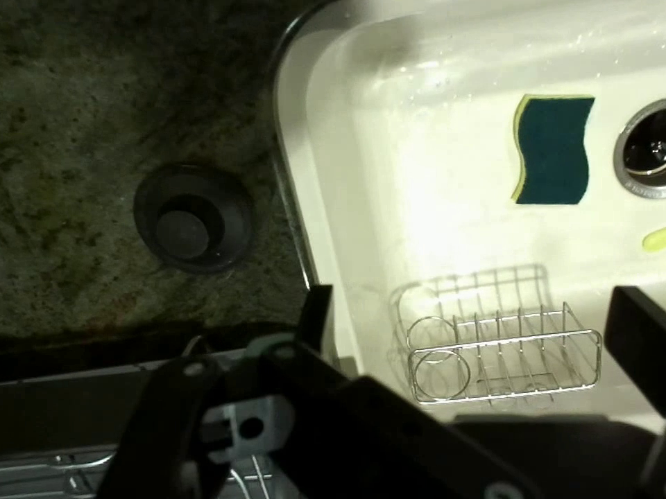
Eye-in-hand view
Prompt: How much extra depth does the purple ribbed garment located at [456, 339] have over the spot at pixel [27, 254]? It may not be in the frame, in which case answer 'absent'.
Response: absent

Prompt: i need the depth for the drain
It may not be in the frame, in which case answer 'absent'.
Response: Roughly 54.4 centimeters.

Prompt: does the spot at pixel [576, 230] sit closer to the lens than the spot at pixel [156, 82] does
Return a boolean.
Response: false

